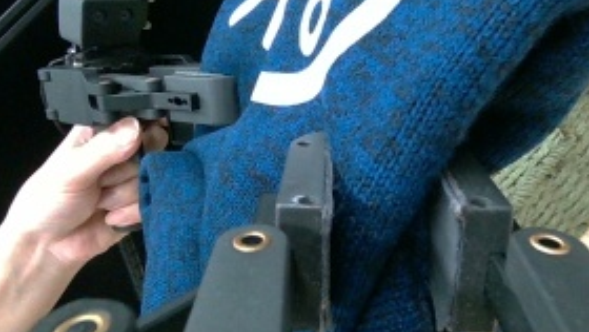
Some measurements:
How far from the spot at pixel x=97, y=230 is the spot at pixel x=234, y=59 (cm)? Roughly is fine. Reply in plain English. The real-world distance between the spot at pixel x=234, y=59 and the spot at pixel x=97, y=230 is approximately 17 centimeters.
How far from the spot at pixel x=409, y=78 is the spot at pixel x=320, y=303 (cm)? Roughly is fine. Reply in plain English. The real-world distance between the spot at pixel x=320, y=303 and the spot at pixel x=409, y=78 is approximately 4 centimeters.
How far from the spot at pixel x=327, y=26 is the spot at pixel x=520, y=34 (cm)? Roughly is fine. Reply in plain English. The real-world distance between the spot at pixel x=520, y=34 and the spot at pixel x=327, y=26 is approximately 7 centimeters.
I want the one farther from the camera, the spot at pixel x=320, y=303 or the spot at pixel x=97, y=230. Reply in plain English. Of the spot at pixel x=320, y=303 and the spot at pixel x=97, y=230, the one with the larger depth is the spot at pixel x=97, y=230.
